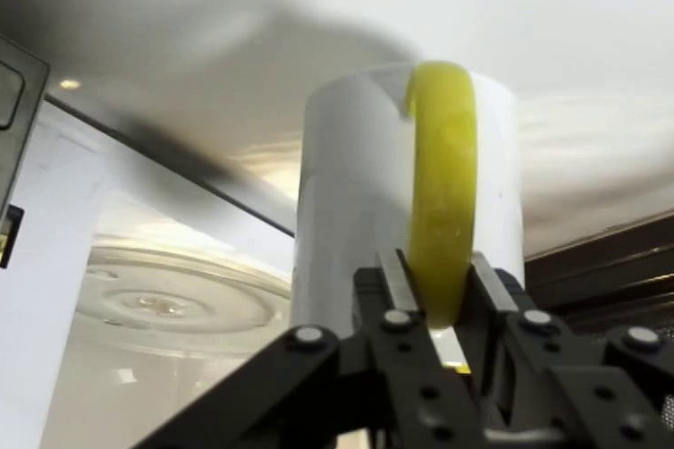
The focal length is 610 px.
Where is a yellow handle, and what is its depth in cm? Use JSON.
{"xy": [444, 173], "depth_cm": 15.4}
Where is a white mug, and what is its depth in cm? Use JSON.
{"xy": [356, 190], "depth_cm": 17.8}
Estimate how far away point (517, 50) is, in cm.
25.0
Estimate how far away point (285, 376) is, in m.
0.107
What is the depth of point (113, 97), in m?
0.306
